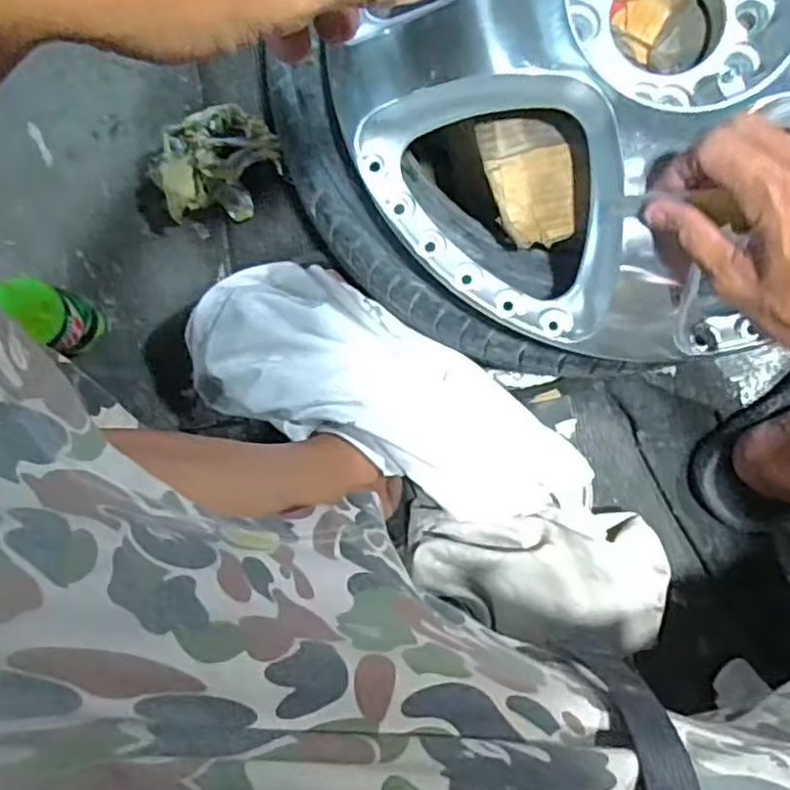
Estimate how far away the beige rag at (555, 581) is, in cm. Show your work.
Edges: (407, 565), (672, 576)
True size ~ 22.5 cm
Apparent size = sqrt((672 - 407)**2 + (576 - 565)**2) = 265 px
Focal length ~ 660 px
Distance = focal length * true size / apparent size = 660 * 22.5 / 265 = 56.0 cm
